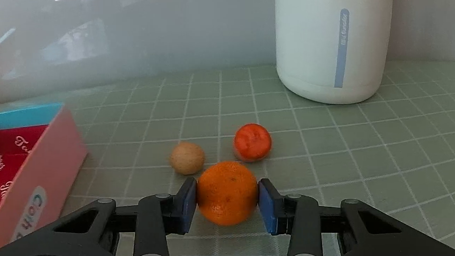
[request] Is the small tan fruit at (188,157) broader than 0.06 m? (Y/N)
[reply] N
[request] With respect to the orange at (227,188), where is the small tan fruit at (188,157) in depth from the camera: closer or farther?
[reply] farther
